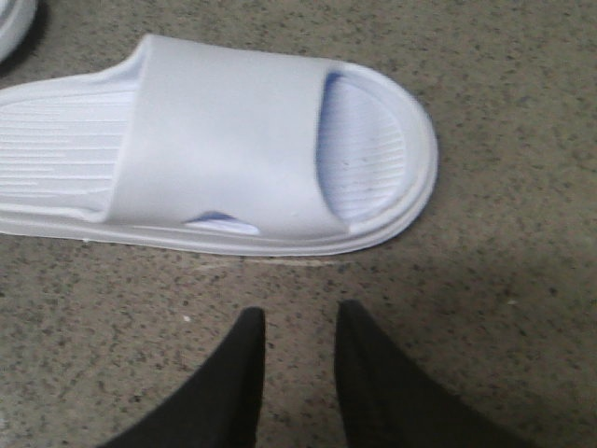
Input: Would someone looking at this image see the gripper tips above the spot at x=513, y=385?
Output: Yes.
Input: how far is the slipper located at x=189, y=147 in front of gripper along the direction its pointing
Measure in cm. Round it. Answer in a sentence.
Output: In the gripper's forward direction, the gap from the tips to the slipper located at x=189, y=147 measures 8 cm.
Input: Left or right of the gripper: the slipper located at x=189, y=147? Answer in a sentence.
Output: With respect to the fingers, the slipper located at x=189, y=147 is located on the left.
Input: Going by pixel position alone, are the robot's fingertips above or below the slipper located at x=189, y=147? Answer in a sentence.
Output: The robot's fingertips appear below the slipper located at x=189, y=147 in the picture.
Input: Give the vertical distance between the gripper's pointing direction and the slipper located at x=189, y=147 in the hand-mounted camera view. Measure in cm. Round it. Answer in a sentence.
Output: For the arm to point straight at the slipper located at x=189, y=147, its up/down shift in the gripper's own frame is 3 cm up.
